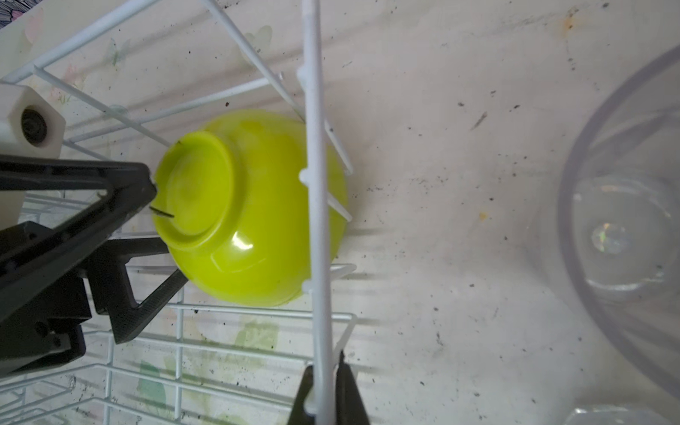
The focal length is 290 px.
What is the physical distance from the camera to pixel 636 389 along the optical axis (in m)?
0.13

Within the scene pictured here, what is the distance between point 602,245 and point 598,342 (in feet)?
0.14

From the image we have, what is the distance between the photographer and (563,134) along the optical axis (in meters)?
0.15

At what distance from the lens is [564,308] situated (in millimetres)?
145

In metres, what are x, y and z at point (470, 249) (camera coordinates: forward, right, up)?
(0.162, 0.071, -0.020)

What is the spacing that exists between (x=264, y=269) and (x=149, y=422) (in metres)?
0.22

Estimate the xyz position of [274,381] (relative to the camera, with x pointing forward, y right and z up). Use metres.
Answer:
(0.197, -0.046, -0.110)

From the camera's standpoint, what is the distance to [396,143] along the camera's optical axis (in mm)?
183

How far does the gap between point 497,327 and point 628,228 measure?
0.236 ft

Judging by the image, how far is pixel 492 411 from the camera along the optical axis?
0.15m

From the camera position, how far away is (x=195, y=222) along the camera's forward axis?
0.12 metres

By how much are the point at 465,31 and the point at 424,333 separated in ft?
0.55

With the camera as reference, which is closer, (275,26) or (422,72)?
(422,72)

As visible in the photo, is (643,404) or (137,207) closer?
(137,207)

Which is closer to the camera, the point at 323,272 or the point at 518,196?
the point at 323,272

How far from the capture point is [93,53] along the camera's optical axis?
12.86 inches

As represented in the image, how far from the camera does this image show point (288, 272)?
0.422ft
